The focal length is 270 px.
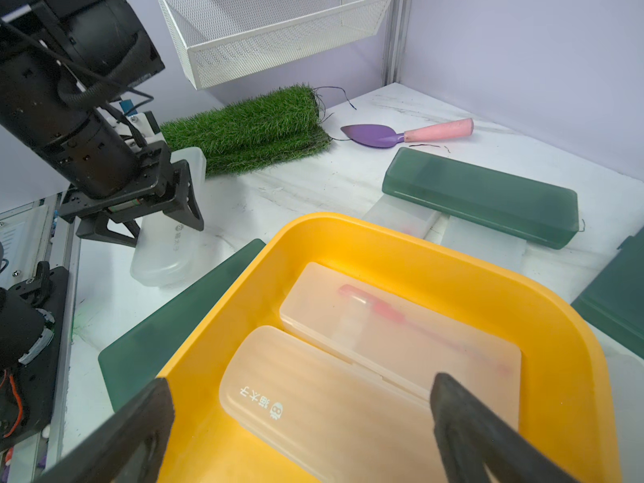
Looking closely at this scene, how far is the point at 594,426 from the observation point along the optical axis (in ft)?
0.54

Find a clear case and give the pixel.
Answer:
(161, 264)

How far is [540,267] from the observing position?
0.32 metres

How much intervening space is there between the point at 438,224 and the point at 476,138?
0.728 feet

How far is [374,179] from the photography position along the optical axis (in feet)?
1.42

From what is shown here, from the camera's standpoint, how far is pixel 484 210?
32.1 centimetres

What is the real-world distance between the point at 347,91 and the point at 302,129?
0.25 m

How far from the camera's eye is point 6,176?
40.7 centimetres

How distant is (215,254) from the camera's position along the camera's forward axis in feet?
1.15

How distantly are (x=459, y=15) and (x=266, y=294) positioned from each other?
0.60 meters

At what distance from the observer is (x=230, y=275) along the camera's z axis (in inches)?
11.53

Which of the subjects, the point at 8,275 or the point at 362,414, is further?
the point at 8,275

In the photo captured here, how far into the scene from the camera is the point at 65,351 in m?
0.27

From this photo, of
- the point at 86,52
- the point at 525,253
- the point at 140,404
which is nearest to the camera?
the point at 140,404

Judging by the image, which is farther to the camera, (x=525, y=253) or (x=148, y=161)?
(x=525, y=253)

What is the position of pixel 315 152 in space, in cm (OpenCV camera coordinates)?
(-1.4, -15.2, 49.1)

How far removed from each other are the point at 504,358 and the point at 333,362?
133 millimetres

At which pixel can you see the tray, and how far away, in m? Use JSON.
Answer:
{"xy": [374, 234], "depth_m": 0.265}

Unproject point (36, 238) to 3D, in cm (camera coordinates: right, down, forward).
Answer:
(-45.1, -0.4, 38.4)
